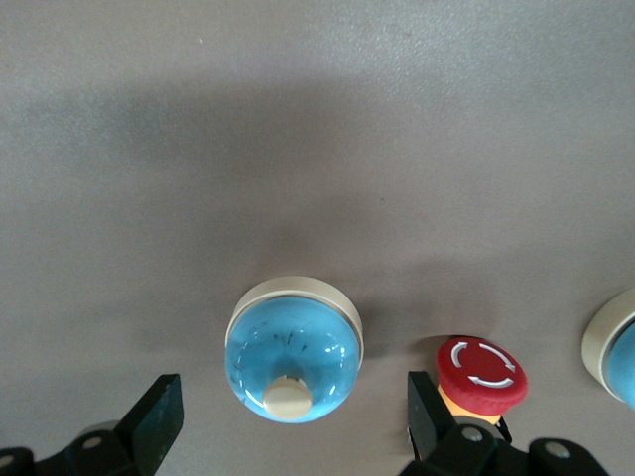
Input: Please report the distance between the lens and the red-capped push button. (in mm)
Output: Depth: 160 millimeters.
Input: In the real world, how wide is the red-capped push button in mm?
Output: Somewhere near 36 millimeters.
